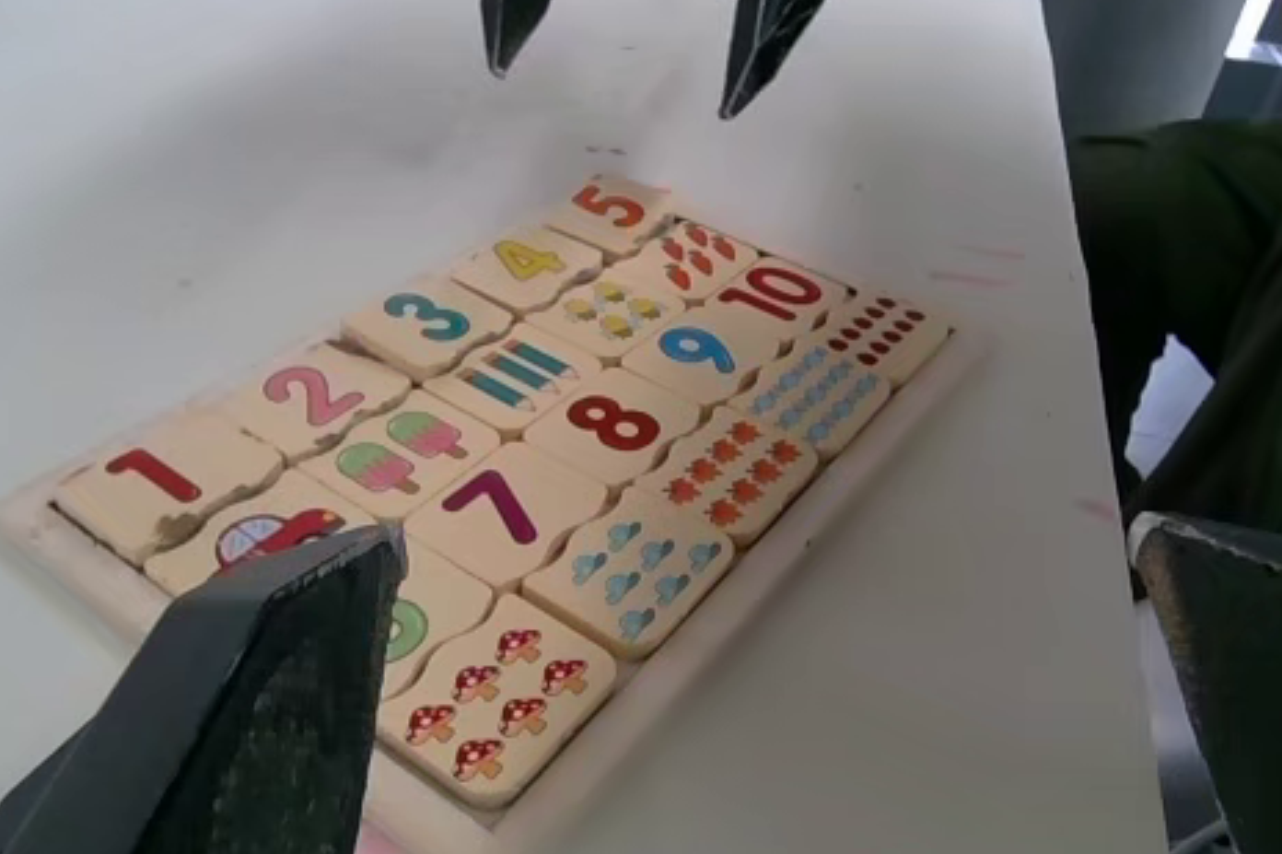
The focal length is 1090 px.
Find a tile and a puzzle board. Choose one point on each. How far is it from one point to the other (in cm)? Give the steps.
Tile: pixel (147, 498), depth ≈ 21.1 cm
Puzzle board: pixel (611, 415), depth ≈ 24.8 cm
Gap across the image ≈ 9.0 cm
Depth gap = 24.8 - 21.1 = 3.7 cm
Total distance = sqrt(gap across the image^2 + depth gap^2) = sqrt(9.0^2 + 3.7^2) = 9.7 cm
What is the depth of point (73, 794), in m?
0.058
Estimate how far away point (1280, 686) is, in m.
0.081
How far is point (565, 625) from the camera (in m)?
0.198
